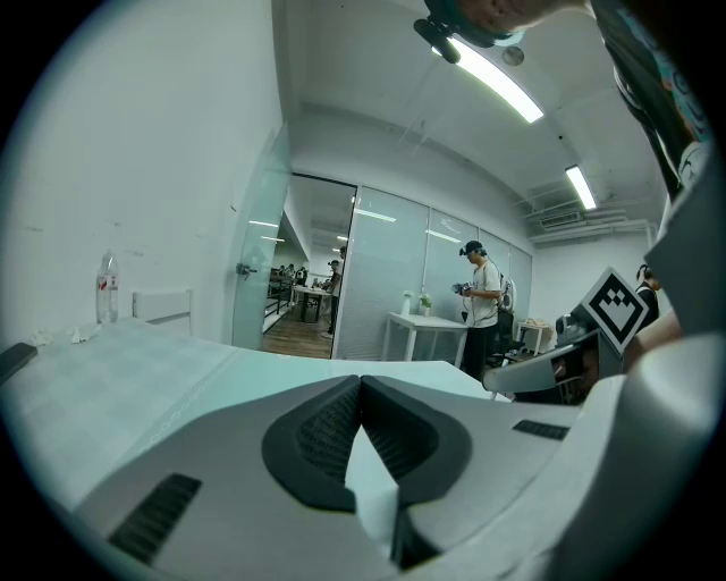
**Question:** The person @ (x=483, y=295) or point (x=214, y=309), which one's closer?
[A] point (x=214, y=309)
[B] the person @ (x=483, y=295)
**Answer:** A

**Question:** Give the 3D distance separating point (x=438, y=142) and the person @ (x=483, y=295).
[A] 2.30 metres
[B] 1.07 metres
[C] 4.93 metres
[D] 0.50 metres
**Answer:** A

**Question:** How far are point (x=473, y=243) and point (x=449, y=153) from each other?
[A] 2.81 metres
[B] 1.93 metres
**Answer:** B

